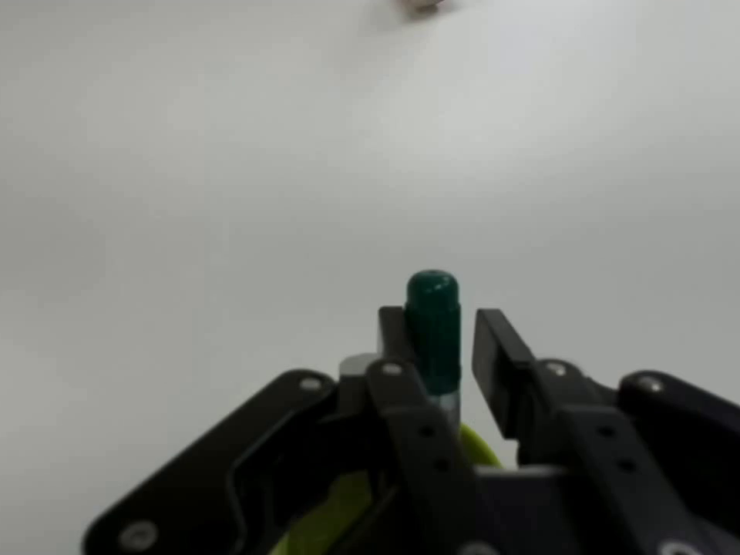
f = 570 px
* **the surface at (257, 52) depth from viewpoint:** 30.4 centimetres
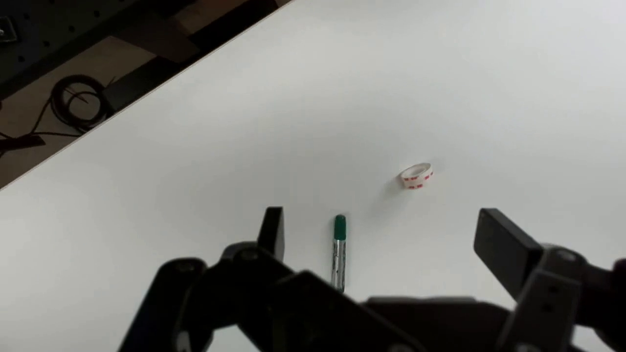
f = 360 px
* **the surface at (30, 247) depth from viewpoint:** 46.8 centimetres
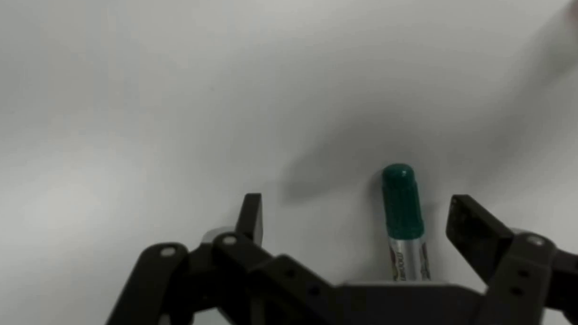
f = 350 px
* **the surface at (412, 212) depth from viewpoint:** 16.1 centimetres
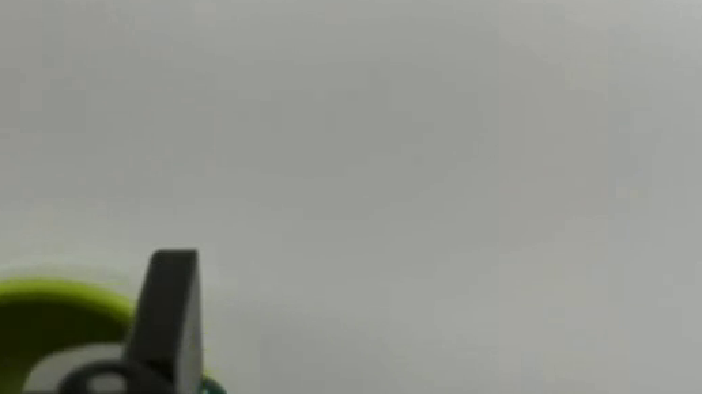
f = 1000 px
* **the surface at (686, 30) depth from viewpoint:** 34.0 centimetres
